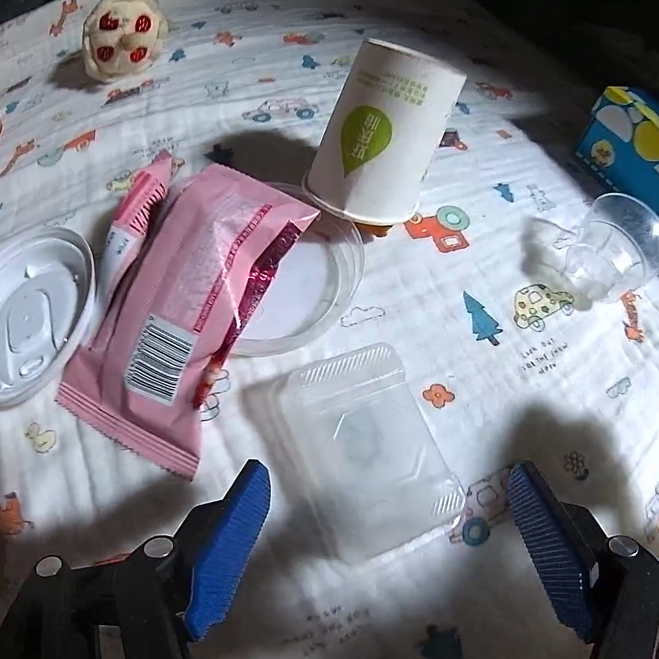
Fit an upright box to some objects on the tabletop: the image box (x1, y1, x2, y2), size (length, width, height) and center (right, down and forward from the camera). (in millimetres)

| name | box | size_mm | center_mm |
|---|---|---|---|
| pink snack package | [57, 164, 318, 479] | [115, 75, 49] | [-65, -11, 158] |

